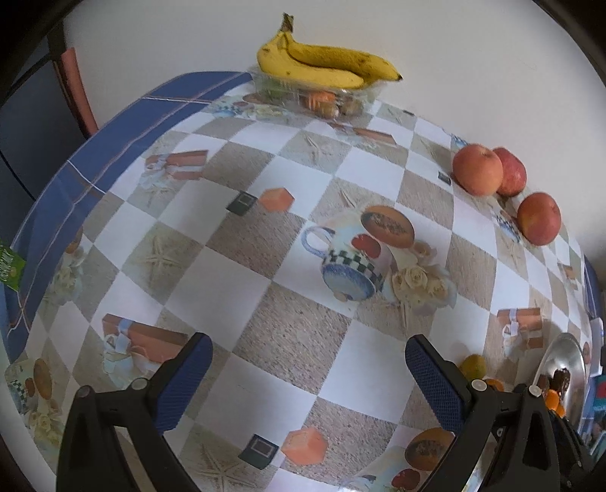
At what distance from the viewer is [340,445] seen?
125 millimetres

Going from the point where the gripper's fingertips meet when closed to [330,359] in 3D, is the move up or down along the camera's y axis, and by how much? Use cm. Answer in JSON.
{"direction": "down", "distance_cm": 3.0}

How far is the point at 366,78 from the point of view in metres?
0.233

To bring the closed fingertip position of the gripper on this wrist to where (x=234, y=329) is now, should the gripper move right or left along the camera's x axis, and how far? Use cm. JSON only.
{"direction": "left", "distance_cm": 5.1}

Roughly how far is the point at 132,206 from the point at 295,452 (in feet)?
0.897

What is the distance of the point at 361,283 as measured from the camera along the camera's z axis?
178mm

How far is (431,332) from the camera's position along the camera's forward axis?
0.165 meters

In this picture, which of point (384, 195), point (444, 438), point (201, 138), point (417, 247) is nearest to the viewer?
point (444, 438)

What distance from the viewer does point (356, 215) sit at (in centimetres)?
20.3

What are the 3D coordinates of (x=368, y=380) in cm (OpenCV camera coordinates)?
(4.4, 8.1, 14.7)

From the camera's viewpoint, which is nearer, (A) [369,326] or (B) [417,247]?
(A) [369,326]

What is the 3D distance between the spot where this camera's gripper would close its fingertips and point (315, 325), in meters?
0.033

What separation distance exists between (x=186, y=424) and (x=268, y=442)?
61 millimetres

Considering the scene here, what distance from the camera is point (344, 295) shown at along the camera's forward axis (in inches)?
6.85

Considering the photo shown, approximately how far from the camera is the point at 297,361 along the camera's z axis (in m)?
0.150

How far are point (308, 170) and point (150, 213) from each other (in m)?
0.168

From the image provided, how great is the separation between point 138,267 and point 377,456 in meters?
0.247

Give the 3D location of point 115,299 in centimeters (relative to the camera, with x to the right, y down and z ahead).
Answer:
(-16.9, 3.0, 15.2)

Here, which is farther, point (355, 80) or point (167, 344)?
point (355, 80)

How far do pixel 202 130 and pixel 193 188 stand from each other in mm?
116

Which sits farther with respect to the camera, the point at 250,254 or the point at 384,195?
the point at 384,195

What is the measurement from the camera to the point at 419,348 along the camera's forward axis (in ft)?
0.304

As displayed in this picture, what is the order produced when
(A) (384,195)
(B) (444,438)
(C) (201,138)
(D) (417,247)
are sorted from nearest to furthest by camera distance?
(B) (444,438) → (D) (417,247) → (A) (384,195) → (C) (201,138)

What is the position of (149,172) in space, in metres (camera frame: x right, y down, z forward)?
(-0.188, -0.112, 0.214)

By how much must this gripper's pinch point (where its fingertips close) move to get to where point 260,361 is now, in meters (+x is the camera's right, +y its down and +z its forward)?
(-0.032, 0.031, 0.018)

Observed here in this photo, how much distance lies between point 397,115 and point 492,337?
0.350 meters

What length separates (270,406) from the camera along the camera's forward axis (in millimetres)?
135
